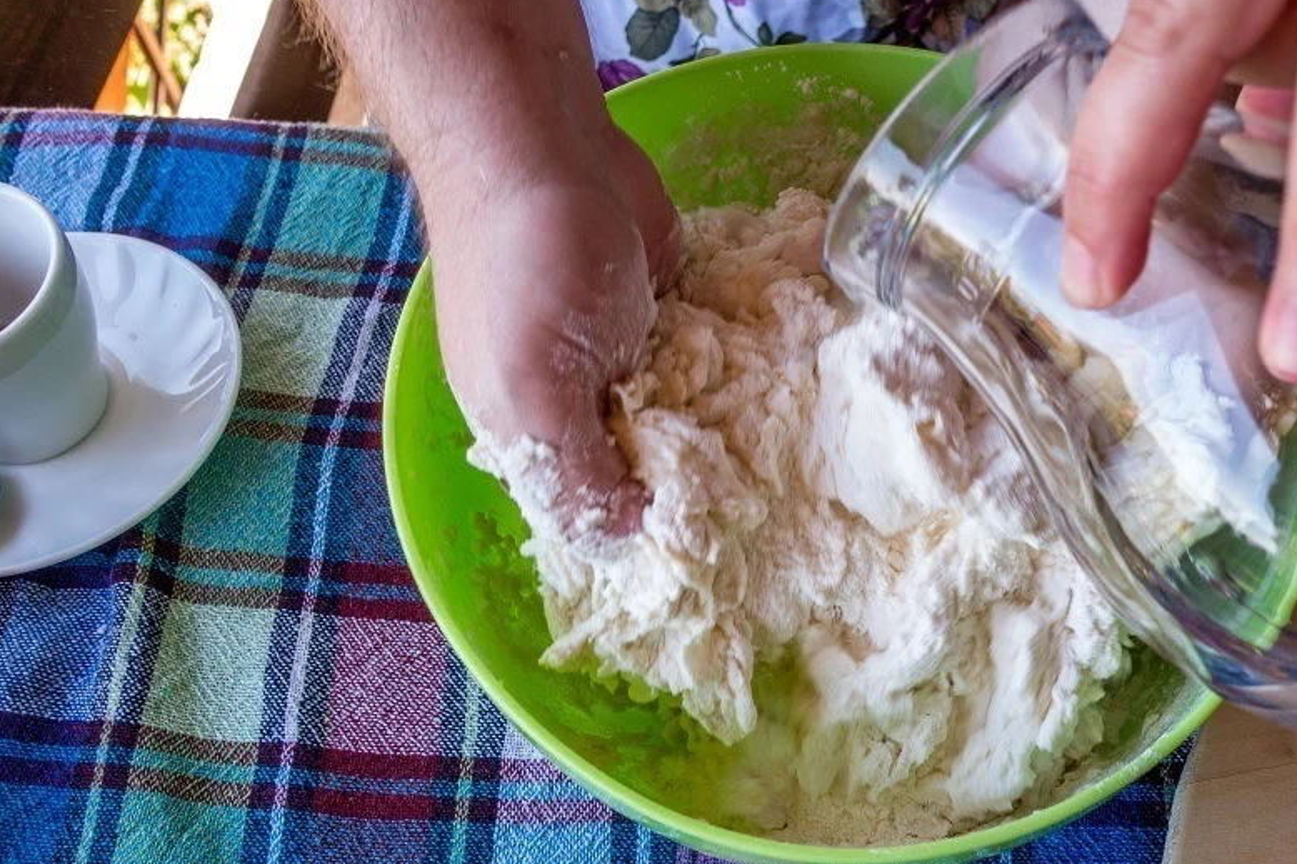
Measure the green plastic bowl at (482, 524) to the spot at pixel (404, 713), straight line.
6.6 centimeters
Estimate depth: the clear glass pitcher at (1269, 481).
38.0 centimeters
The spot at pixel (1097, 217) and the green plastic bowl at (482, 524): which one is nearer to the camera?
the spot at pixel (1097, 217)
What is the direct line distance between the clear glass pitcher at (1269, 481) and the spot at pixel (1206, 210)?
6.6 centimeters
